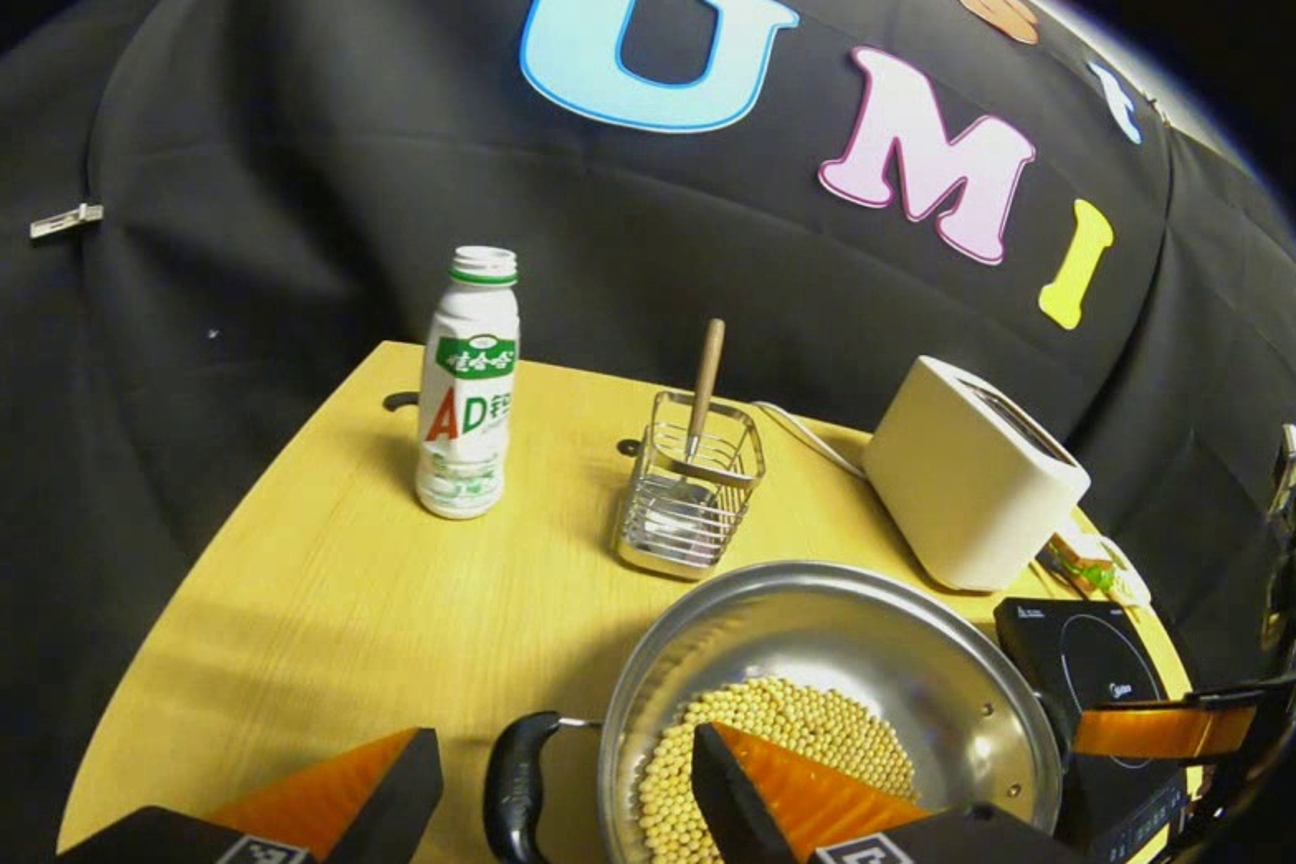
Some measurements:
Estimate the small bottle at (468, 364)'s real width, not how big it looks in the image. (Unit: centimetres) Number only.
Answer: 5.3
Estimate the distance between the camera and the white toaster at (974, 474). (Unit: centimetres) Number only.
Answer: 37.3
